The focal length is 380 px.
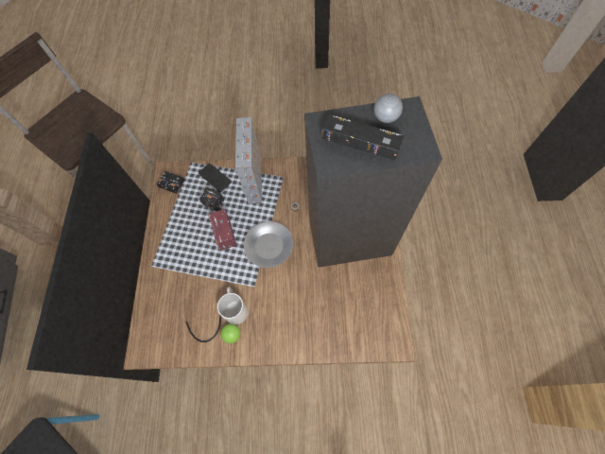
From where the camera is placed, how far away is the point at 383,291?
1.412 meters

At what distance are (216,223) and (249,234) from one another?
0.427 feet

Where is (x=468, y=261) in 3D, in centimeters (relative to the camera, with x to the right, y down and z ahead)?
(97.9, 20.4, 226.1)

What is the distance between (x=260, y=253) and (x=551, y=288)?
174.3 centimetres

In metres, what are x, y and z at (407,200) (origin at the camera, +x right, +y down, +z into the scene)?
(0.287, -0.073, 1.043)

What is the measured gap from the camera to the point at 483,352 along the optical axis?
2.053 m

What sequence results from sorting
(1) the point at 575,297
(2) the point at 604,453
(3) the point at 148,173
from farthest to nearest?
1. (3) the point at 148,173
2. (1) the point at 575,297
3. (2) the point at 604,453

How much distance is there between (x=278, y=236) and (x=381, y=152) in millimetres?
722

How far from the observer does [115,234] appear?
5.441 ft

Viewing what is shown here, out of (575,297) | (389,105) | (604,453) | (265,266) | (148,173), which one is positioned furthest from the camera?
(148,173)

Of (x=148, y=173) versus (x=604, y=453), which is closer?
(x=604, y=453)

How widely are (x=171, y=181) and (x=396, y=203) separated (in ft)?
3.246

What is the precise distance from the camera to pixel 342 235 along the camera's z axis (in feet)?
3.935

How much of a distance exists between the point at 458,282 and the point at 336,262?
3.654ft

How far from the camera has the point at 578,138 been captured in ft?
6.620

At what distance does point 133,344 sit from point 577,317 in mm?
2241

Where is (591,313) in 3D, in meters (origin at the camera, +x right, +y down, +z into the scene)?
(1.594, 0.477, 2.114)

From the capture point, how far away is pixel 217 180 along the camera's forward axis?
162.3 cm

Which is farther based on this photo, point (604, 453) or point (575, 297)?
point (575, 297)

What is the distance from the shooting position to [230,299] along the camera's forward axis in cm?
137.6

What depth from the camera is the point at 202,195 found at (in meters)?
1.540

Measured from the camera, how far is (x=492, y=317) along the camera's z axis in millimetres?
2126
